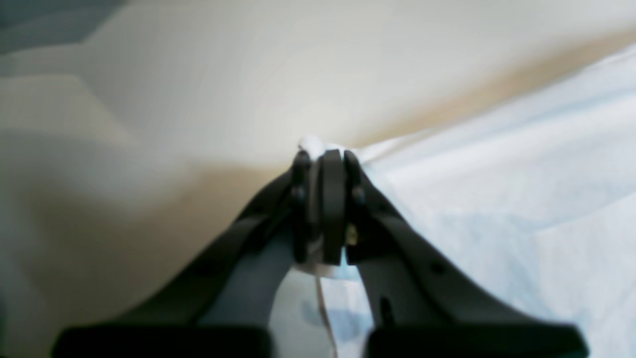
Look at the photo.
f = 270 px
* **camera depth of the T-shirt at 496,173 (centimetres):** 15.5
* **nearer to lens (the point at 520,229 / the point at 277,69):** point at 520,229
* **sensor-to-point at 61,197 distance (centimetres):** 25.2
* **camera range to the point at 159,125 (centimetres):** 22.2
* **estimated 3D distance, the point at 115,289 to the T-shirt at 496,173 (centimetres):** 31.3
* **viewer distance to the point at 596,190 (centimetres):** 14.7
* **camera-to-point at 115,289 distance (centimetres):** 23.8
